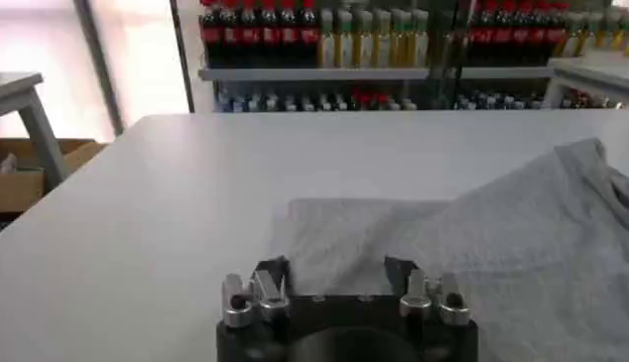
the spot at (340, 185) depth from viewpoint: 36.3 centimeters.
the spot at (187, 307) depth from viewpoint: 22.0 centimeters.
the spot at (138, 13) depth from viewpoint: 166.9 centimeters.
the spot at (81, 15) depth from viewpoint: 162.4 centimeters.
the spot at (412, 249) depth from viewpoint: 25.3 centimeters.
